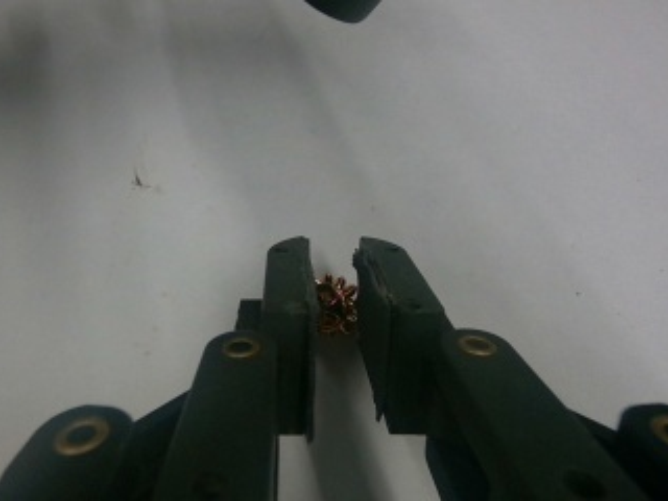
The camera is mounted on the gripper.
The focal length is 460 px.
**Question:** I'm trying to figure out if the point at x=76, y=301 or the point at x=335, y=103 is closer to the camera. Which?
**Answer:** the point at x=76, y=301

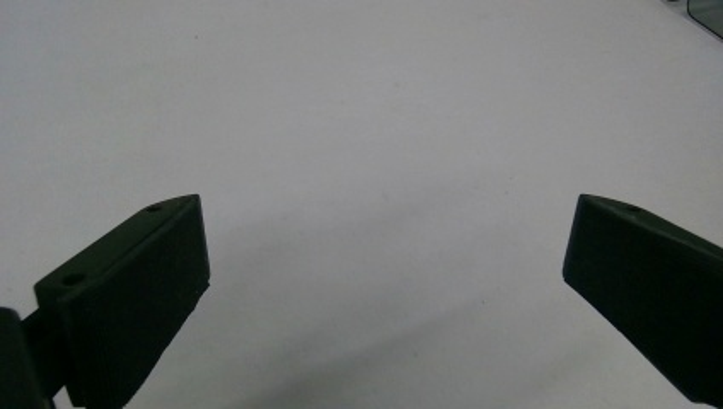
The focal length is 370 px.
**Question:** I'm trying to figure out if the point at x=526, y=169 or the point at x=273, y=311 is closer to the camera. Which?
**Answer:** the point at x=273, y=311

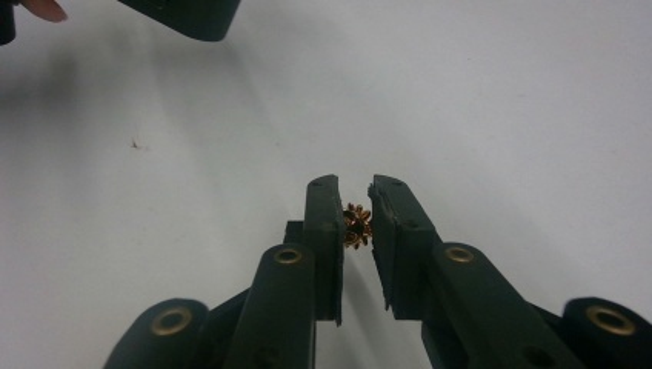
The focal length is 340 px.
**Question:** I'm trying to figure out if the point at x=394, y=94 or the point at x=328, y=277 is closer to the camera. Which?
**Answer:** the point at x=328, y=277

